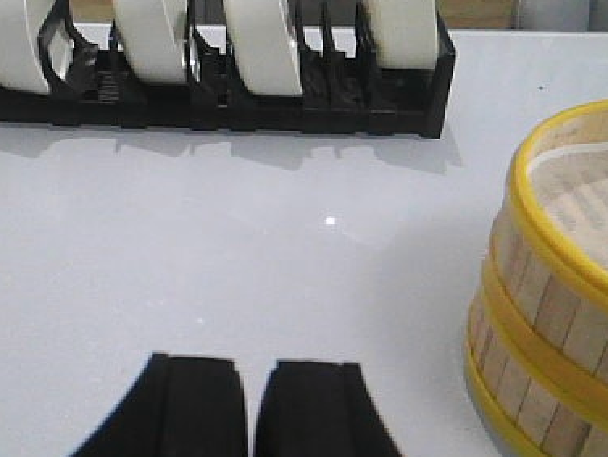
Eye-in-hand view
depth at point <107, 451>:
88 mm
distance point <602, 79> to point <316, 102>:
306 mm
point <316, 102> camera range:
682 mm
which nearer point <602, 79> or point <202, 113>:
point <202, 113>
point <34, 188> depth (from camera):
595 mm
point <602, 297> distance from viewpoint:
347 mm
3D distance between point <202, 113> and point <602, 297>:
406 mm
